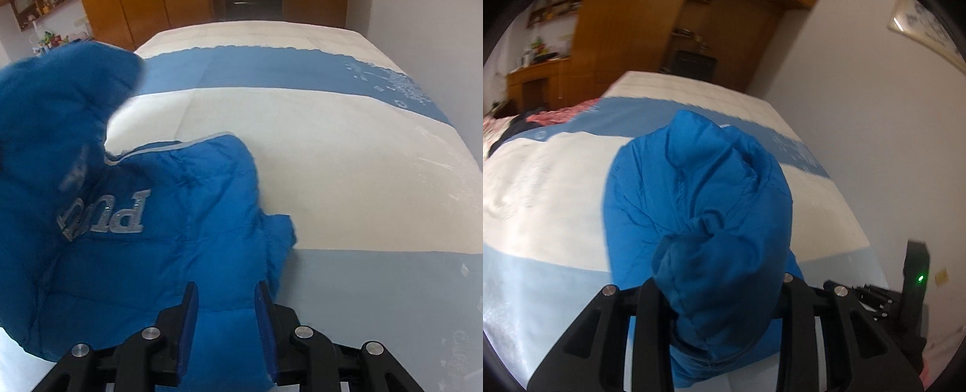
From the camera's point of view, which is nearer: the blue puffer jacket located at (132, 257) or the bed located at (362, 156)? Answer: blue puffer jacket
Which of these two is further from the camera: the spot at (407, 85), the spot at (341, 263)? Answer: spot at (407, 85)
Verify: the spot at (137, 256) has smaller depth from the camera than the spot at (158, 31). Answer: Yes.
Could you tell me how far apart the blue puffer jacket located at (132, 257) and the spot at (348, 110) really are, in inches? Leave out the unit. Answer: 18.1
Compared with the spot at (409, 247), is the spot at (250, 50) closer to the camera? Answer: No.
Estimate, in the real 3D scene, the distance from the bed located at (362, 156) to the spot at (341, 263). In inches, please. Leave out the unit. Answer: 7.7
